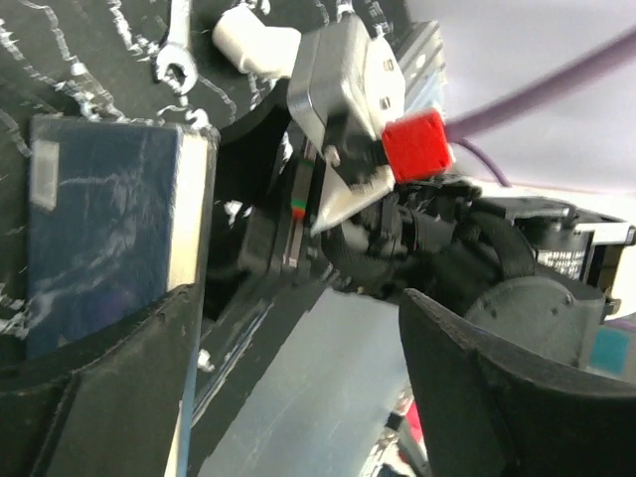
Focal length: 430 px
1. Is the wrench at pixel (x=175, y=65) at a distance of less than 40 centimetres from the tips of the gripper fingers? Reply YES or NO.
YES.
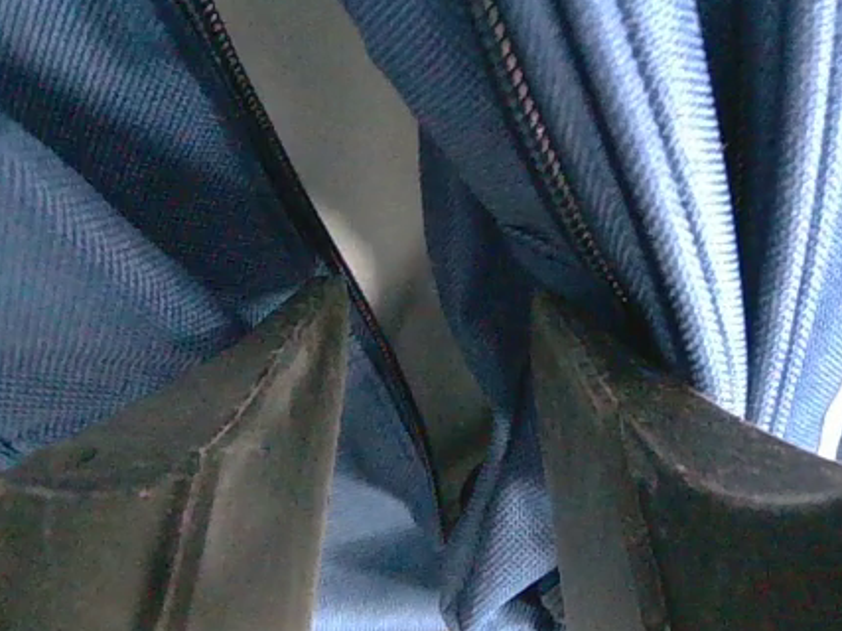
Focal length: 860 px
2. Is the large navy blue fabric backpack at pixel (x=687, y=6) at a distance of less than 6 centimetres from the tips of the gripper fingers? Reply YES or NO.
NO.
